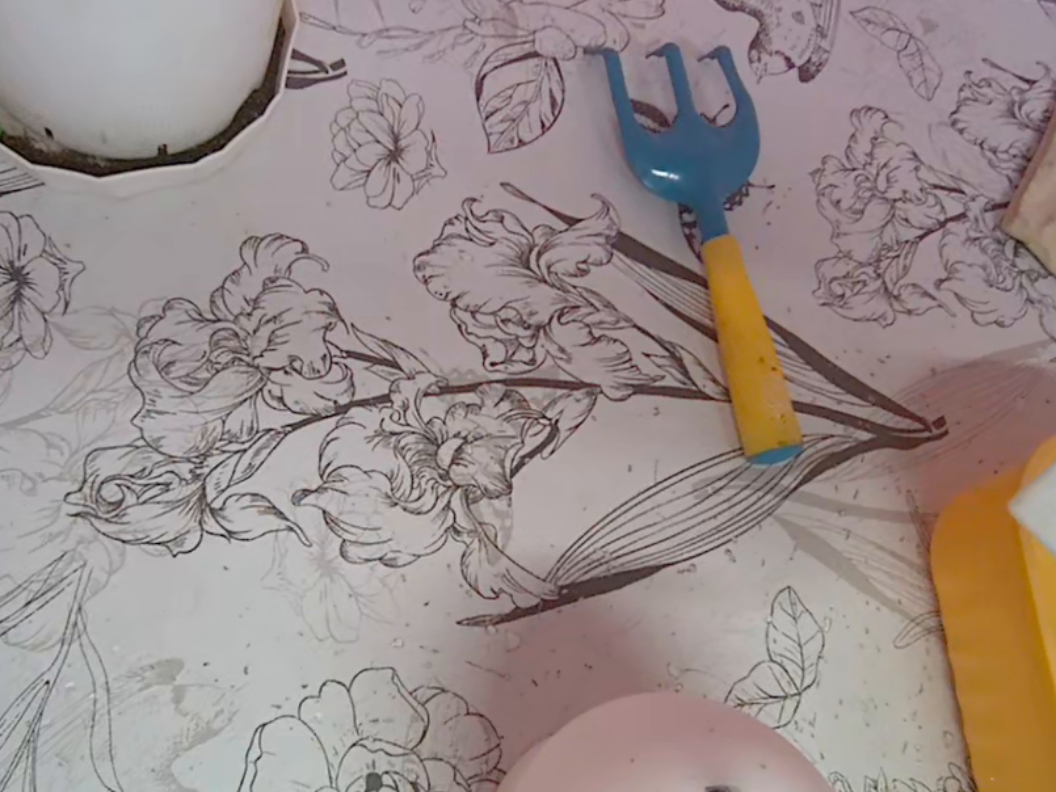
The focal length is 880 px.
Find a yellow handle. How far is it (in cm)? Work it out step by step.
Position in the image: (764, 401)
Endpoints: (720, 236), (776, 459)
Size in the image = √((776 - 720)² + (459 - 236)²) = 230 px
True size ≈ 10.3 cm
Distance from the camera = focal length · true size / size in the image = 880 · 10.3 / 230 = 39.4 cm
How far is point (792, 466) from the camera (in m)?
0.42
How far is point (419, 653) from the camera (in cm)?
34.8
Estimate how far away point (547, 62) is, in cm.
45.4
